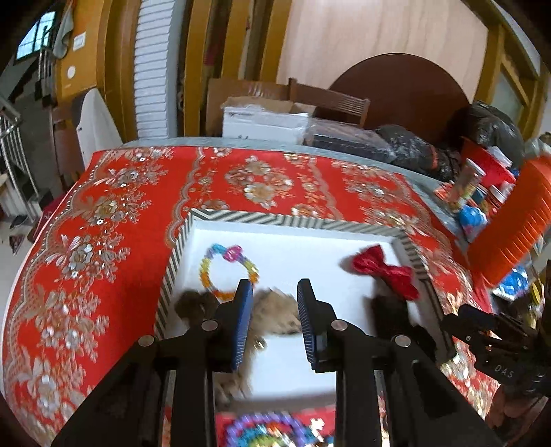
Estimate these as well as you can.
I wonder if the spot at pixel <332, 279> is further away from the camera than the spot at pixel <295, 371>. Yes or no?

Yes

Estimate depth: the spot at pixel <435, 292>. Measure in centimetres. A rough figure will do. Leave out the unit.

22

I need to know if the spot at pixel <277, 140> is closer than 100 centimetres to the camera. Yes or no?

Yes

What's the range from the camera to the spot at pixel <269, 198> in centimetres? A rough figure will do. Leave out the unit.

36

